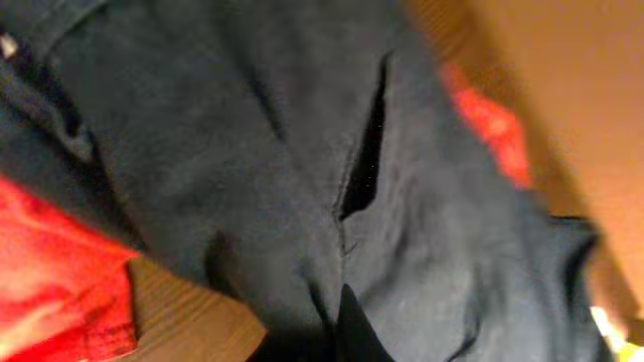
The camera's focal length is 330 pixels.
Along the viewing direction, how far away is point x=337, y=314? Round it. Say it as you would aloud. seven centimetres
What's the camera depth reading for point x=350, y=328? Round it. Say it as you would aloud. seven centimetres
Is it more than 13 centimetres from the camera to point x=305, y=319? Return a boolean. false
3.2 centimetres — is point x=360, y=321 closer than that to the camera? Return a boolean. false
